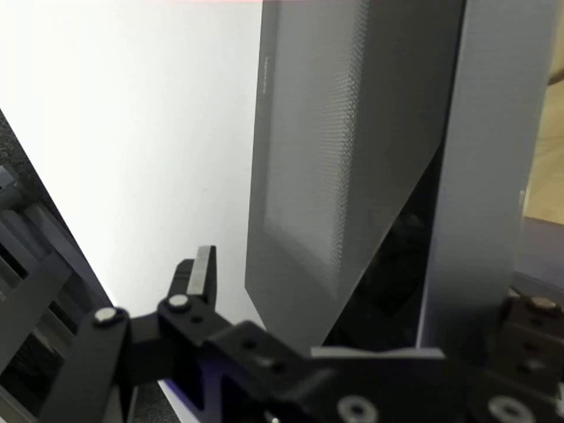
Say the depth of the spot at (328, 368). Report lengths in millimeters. about 84 mm
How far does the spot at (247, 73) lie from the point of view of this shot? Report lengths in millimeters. about 336 mm
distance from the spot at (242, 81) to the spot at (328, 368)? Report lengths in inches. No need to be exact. about 12 in
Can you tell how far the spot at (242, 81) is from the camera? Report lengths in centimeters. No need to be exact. about 34 cm
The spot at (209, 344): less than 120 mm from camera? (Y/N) Y
